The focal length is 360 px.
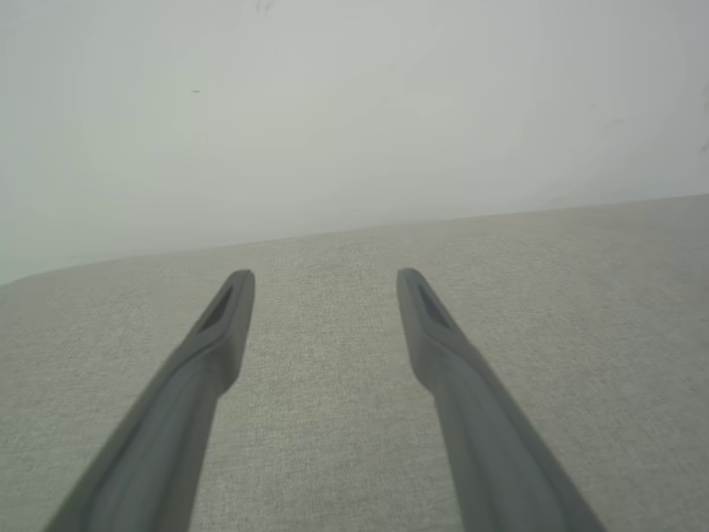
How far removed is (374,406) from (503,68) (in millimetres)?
520

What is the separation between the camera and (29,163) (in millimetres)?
499

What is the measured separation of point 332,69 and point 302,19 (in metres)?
0.072

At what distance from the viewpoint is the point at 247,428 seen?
0.211m

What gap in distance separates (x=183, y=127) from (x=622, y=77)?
67.1 cm

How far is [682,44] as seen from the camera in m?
0.530

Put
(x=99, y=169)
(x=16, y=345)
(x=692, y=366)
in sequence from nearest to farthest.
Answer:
(x=692, y=366)
(x=16, y=345)
(x=99, y=169)

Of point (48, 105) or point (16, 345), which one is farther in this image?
point (48, 105)

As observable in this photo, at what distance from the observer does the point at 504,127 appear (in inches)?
22.24

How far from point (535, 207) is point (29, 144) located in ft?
2.680

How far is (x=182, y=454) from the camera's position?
6.3 cm

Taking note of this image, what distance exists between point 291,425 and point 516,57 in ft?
1.860

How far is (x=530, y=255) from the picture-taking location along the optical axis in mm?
354

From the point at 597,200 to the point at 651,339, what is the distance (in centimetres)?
50.1

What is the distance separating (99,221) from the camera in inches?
22.01

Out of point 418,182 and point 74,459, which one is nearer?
point 74,459

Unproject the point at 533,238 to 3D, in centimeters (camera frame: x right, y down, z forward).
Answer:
(19.0, -3.0, 38.6)

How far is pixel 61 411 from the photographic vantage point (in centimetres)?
22.6

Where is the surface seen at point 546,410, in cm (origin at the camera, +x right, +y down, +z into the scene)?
(11.2, 8.4, 21.2)

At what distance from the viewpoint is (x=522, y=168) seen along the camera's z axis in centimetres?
60.6

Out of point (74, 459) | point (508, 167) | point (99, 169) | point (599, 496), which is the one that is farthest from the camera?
point (508, 167)

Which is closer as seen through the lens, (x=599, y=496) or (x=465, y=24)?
(x=599, y=496)

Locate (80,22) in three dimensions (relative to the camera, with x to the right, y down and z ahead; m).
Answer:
(-0.348, -0.311, 0.418)
